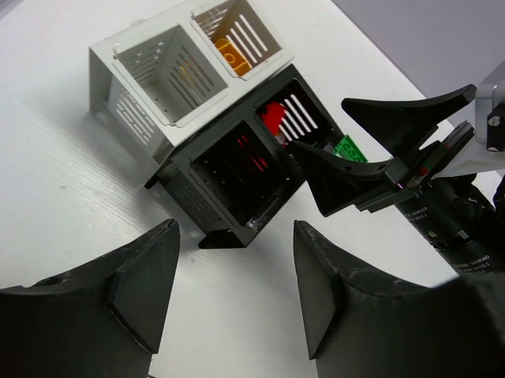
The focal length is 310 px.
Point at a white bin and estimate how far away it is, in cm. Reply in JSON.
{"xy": [167, 74], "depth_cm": 36.2}
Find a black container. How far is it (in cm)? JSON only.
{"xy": [232, 175], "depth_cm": 40.0}
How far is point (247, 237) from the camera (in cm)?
28.6
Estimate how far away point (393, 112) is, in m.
0.295
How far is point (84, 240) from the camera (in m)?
0.340
